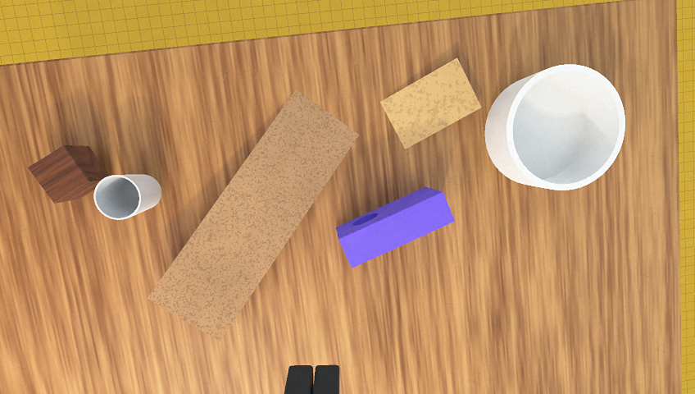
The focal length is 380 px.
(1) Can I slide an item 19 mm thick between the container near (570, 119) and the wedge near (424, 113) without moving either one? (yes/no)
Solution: no
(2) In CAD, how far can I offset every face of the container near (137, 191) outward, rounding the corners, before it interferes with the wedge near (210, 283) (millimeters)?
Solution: about 41 mm
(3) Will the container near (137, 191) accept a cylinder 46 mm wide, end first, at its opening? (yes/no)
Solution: no
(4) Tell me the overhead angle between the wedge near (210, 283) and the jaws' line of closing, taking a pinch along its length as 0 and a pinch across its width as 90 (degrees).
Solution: about 55 degrees
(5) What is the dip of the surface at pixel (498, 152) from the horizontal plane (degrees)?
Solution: about 89 degrees
